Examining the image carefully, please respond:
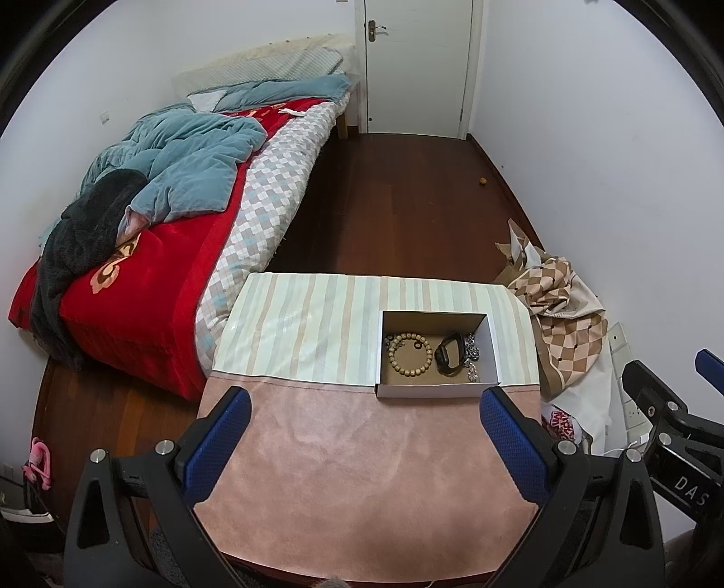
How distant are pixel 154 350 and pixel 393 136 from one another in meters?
2.251

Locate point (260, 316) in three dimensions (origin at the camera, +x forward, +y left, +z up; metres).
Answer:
(0.502, 0.197, -0.018)

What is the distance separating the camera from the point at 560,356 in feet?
2.262

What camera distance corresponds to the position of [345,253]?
3.975 feet

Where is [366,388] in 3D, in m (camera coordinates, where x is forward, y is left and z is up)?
(0.426, -0.003, -0.129)

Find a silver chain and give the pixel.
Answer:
(472, 358)

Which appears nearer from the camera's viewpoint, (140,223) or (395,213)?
(140,223)

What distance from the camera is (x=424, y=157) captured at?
176.6 cm

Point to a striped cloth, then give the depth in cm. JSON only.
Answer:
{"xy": [308, 326], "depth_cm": 49.0}

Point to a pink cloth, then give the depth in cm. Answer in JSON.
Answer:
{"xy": [362, 480], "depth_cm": 34.4}

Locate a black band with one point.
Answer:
(449, 354)

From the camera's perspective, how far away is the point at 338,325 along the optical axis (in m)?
0.491

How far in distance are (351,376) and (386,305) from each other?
15.0 cm

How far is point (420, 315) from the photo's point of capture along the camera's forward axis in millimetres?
430

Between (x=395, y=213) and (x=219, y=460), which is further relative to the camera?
(x=395, y=213)

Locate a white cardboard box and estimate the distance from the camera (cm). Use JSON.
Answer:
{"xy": [435, 389], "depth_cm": 36.9}

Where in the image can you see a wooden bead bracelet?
(410, 354)

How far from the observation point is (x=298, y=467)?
353mm

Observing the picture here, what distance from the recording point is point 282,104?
1.251m

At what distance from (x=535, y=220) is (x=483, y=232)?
29.4cm

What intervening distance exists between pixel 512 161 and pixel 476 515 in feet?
5.656

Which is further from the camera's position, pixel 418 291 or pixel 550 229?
pixel 550 229

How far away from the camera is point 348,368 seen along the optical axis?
446 mm
